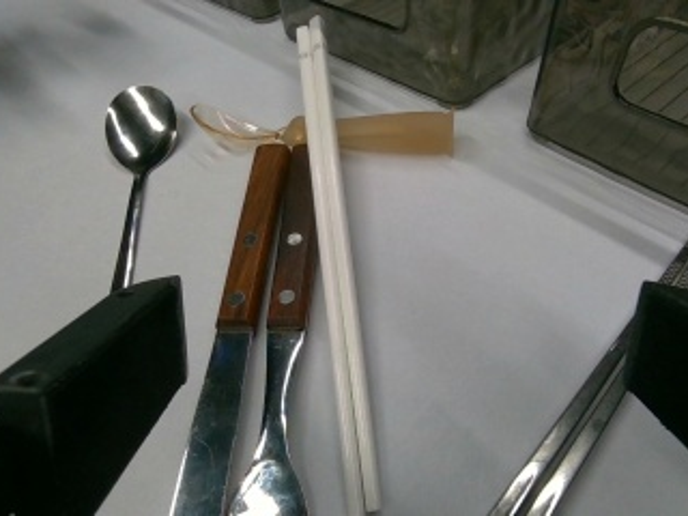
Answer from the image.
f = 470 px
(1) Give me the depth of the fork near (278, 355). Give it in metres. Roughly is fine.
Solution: 0.15m
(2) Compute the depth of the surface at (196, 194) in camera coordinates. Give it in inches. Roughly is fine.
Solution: 9in
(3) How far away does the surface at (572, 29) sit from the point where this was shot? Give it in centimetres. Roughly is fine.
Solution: 17cm
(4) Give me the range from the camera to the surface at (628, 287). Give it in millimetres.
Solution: 157mm
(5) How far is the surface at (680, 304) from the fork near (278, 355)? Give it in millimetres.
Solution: 109mm
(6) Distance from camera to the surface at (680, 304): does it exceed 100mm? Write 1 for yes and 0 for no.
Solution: 0
